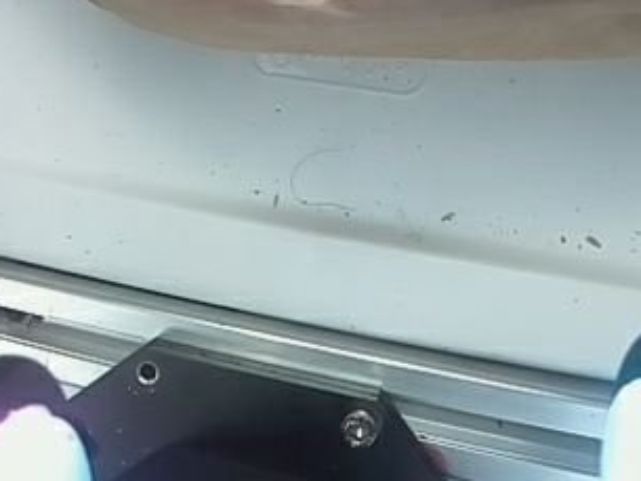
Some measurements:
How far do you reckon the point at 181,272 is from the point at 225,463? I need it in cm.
5.2 centimeters.

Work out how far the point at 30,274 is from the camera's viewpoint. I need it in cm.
20.6 centimeters.

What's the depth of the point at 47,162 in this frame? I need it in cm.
20.0 centimeters.

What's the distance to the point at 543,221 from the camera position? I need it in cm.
18.0 centimeters.

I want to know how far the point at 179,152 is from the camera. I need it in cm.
19.3 centimeters.

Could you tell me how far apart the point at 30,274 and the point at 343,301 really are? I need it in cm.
9.4 centimeters.

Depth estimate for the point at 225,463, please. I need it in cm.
18.5 centimeters.

